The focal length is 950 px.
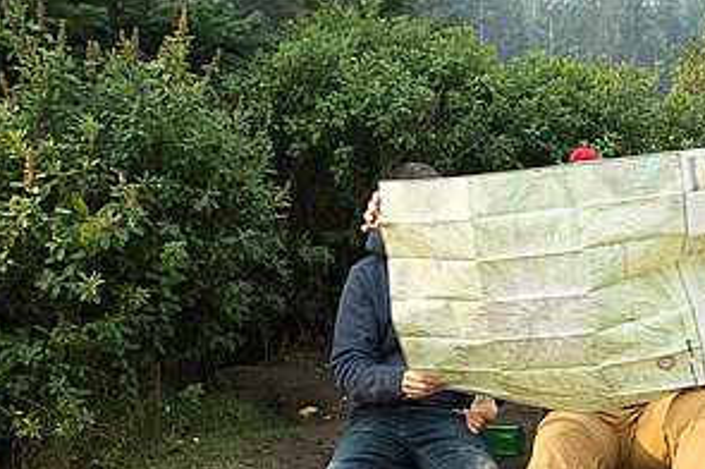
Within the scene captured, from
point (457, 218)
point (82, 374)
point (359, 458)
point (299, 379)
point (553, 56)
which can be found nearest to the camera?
point (457, 218)

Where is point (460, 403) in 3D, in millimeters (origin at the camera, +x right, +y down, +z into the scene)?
(465, 727, 4064)

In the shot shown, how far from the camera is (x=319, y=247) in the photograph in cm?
631

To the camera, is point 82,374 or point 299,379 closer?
point 82,374

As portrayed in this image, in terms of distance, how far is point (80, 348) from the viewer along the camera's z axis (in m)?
4.63

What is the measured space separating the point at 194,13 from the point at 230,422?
4395 millimetres

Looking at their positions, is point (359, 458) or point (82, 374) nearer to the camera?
point (359, 458)

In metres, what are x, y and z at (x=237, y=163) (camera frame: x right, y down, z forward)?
(-0.59, -0.37, 5.11)

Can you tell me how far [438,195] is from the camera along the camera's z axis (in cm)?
336

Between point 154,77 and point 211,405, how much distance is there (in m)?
1.74

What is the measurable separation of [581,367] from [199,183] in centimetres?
250

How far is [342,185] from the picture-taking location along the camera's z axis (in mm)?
6334

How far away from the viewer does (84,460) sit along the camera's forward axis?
4.78 metres

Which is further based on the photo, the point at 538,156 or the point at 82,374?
the point at 538,156

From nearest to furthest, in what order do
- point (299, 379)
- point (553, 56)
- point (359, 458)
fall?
point (359, 458) < point (299, 379) < point (553, 56)

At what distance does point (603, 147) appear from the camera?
678 cm

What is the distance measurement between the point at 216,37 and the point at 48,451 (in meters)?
4.69

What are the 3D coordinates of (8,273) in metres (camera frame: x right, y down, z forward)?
(-1.53, 0.18, 4.57)

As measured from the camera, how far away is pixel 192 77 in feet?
17.5

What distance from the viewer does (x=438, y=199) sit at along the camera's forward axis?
3363mm

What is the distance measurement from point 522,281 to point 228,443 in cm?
217

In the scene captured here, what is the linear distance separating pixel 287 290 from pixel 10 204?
91.5 inches

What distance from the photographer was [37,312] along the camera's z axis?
470cm
